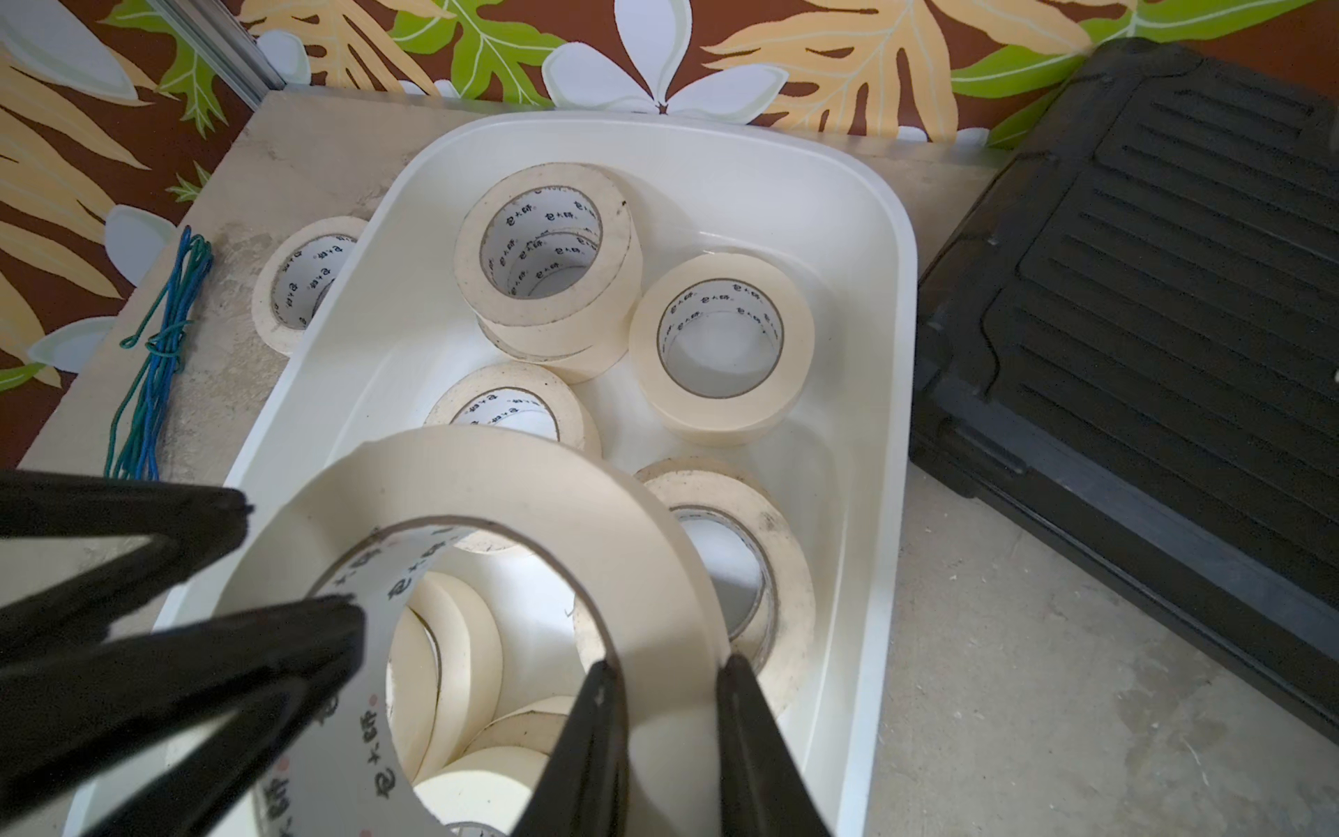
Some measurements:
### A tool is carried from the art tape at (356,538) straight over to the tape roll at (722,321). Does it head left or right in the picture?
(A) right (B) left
(A)

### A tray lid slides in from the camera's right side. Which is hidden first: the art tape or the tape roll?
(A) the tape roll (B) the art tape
(A)

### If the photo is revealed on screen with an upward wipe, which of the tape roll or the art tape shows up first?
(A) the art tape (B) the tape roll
(A)

